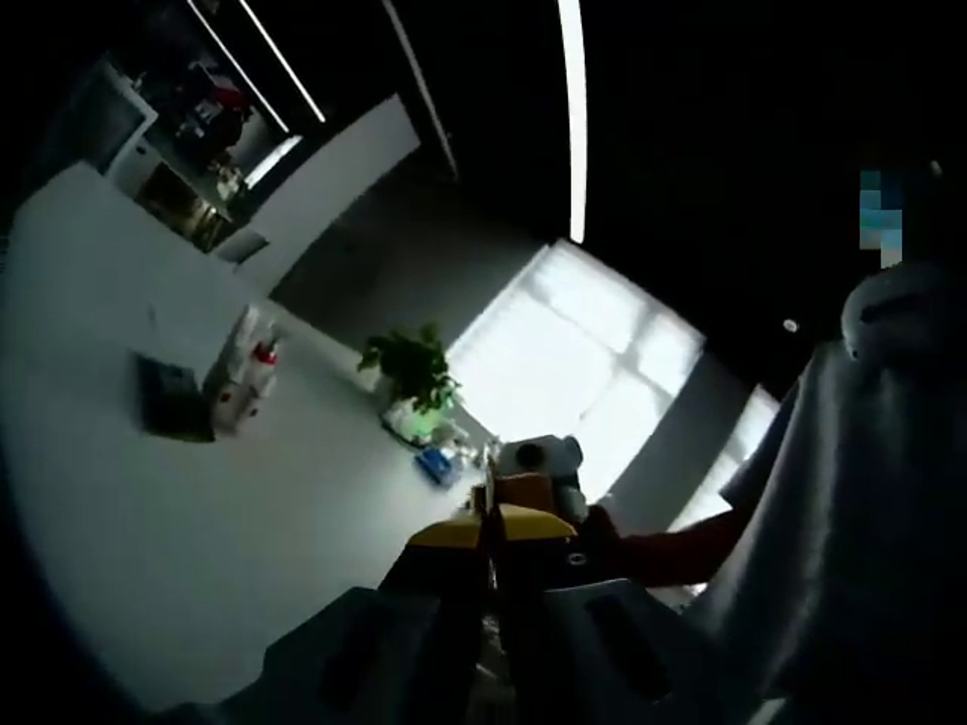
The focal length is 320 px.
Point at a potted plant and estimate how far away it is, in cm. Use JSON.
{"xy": [414, 369], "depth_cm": 118.2}
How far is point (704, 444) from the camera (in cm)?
217.3
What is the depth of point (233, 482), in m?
0.284
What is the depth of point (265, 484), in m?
0.339
